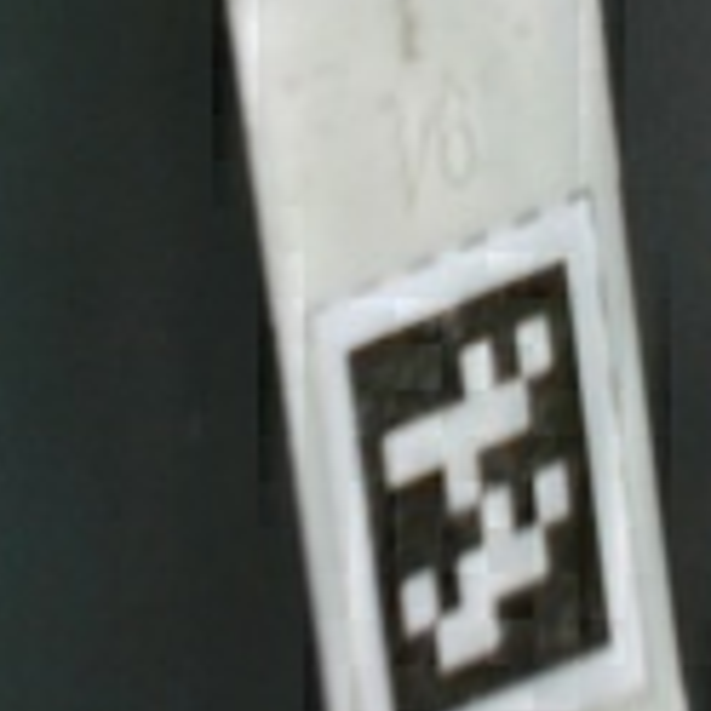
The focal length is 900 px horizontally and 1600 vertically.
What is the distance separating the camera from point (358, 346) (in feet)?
0.26

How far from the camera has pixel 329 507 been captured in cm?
8.1

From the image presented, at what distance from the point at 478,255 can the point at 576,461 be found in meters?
0.01

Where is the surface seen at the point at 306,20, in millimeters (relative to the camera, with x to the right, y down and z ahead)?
(-4, -16, 79)

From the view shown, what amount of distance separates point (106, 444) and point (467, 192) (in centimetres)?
5.5

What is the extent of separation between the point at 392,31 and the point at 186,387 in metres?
0.04

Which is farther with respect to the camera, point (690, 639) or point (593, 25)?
point (690, 639)

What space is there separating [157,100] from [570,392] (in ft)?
0.18

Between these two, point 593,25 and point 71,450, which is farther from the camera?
point 71,450

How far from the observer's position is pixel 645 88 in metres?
0.11

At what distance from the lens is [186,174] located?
11.1 centimetres

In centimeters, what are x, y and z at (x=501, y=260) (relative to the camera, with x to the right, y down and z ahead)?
(1.3, -0.5, 7.8)

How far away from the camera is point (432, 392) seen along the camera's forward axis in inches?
3.13

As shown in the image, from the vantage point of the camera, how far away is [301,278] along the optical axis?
0.262 ft

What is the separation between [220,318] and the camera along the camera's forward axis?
0.11 metres

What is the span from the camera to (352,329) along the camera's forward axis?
8.0 centimetres

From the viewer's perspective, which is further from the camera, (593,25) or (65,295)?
(65,295)

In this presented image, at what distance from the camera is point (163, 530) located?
0.11 m

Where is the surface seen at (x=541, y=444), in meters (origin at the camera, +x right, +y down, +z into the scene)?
(0.016, 0.004, 0.079)

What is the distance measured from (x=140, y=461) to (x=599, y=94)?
2.47 inches
